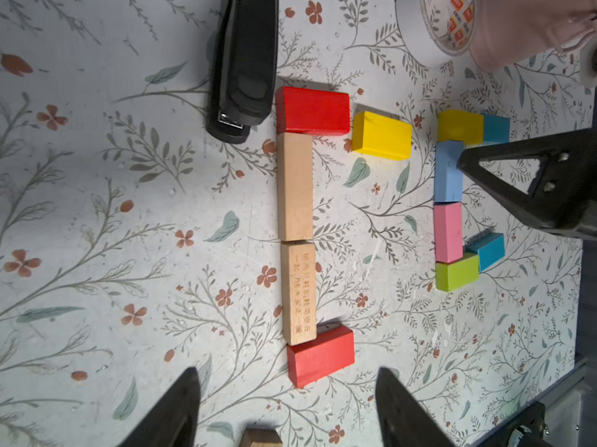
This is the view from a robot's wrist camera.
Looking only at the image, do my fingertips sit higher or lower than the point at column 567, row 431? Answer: Higher.
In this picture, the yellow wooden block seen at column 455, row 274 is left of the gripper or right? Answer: Right.
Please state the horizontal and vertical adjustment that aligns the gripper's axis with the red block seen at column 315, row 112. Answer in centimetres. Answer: 2.2 centimetres to the right, then 7.1 centimetres up.
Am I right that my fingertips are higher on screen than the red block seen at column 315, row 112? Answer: No.
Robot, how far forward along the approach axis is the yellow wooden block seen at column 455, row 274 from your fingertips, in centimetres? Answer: 18.5 centimetres.
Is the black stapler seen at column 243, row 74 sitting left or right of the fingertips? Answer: Left.
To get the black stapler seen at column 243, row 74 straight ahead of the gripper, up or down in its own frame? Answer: Up.
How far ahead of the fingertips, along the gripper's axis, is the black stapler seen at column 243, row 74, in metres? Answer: 0.103 metres.
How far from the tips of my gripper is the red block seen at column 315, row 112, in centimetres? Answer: 17.2 centimetres.
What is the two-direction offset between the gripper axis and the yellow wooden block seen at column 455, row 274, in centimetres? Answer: 19.1 centimetres to the right, then 8.9 centimetres down.
